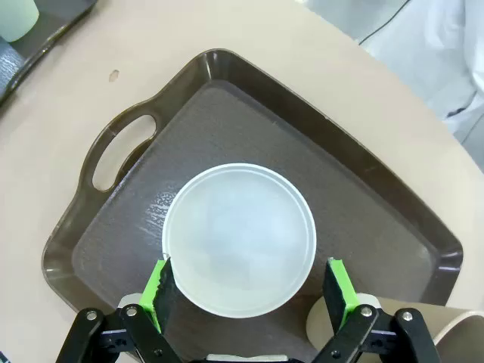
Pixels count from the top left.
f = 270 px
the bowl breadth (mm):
114
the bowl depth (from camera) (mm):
220
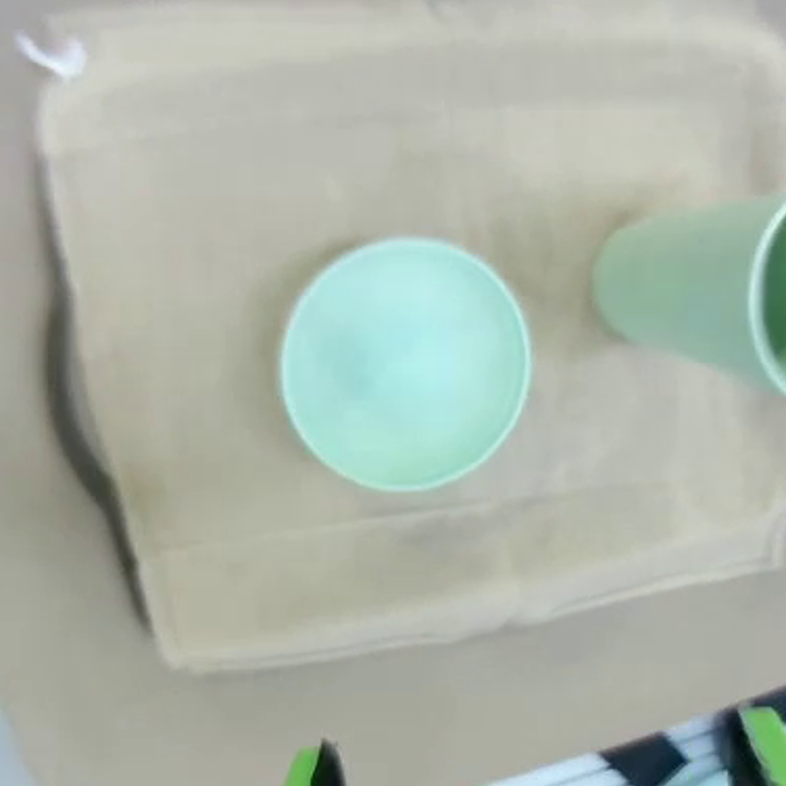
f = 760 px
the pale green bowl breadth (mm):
124
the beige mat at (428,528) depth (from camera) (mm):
426
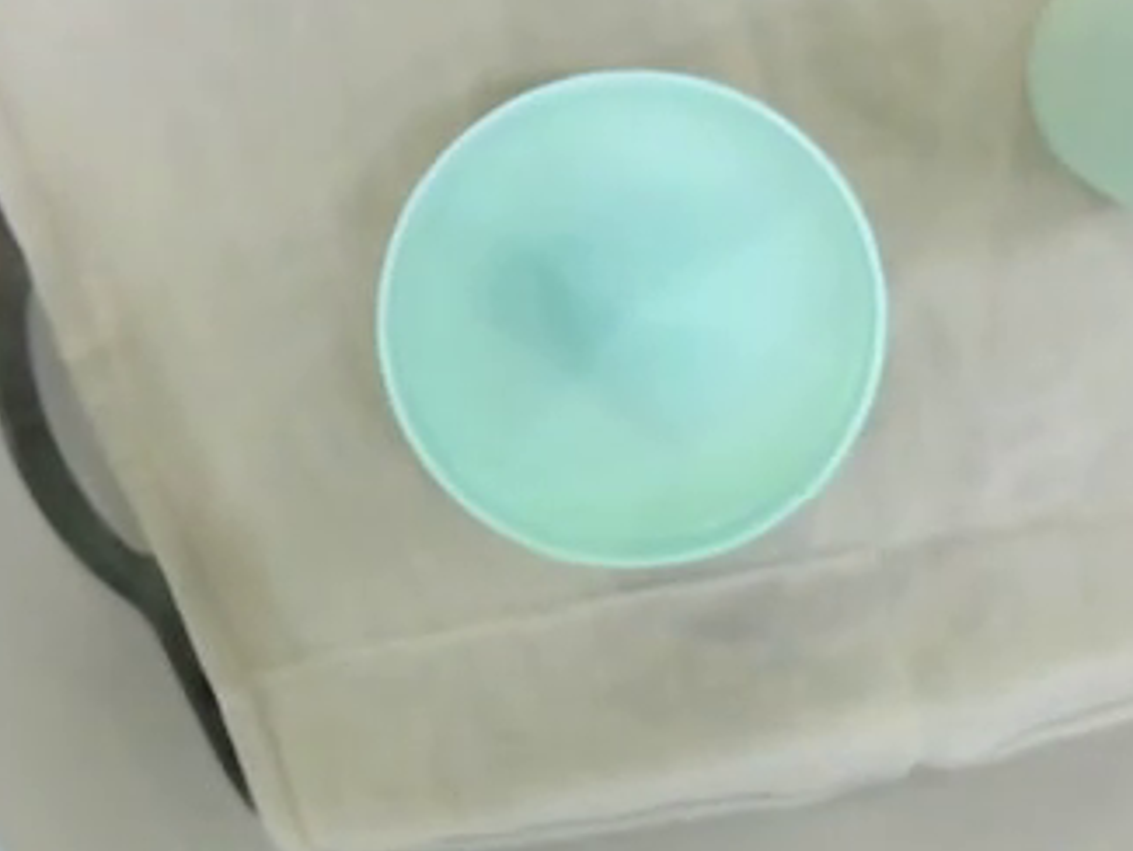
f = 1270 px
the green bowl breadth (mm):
124
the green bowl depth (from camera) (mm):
309
